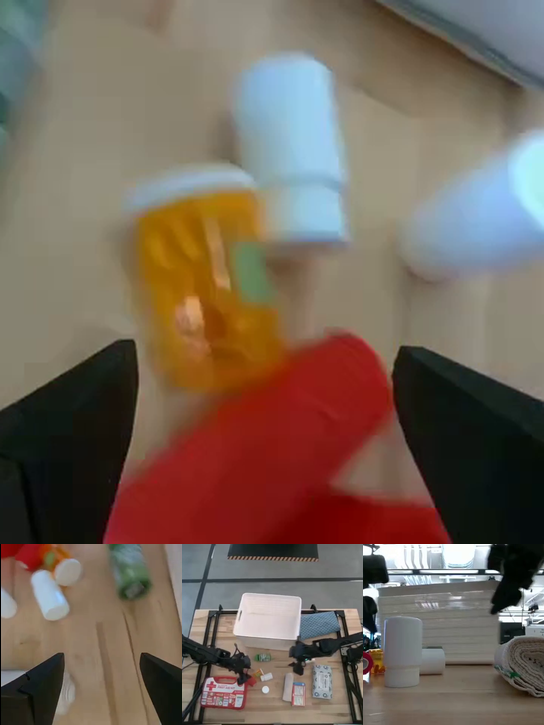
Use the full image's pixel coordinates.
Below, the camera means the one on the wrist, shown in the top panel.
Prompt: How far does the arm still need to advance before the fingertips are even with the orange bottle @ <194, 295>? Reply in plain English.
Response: Moving straight along its axis, the tool tip reaches the level of the orange bottle @ <194, 295> after 5.8 cm.

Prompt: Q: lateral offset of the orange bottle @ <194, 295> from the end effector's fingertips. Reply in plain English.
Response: Centering the tool tip on the orange bottle @ <194, 295> calls for a sideways translation of 2.0 cm to the left.

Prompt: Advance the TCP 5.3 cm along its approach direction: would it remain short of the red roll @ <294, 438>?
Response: no

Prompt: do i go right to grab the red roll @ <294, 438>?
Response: yes

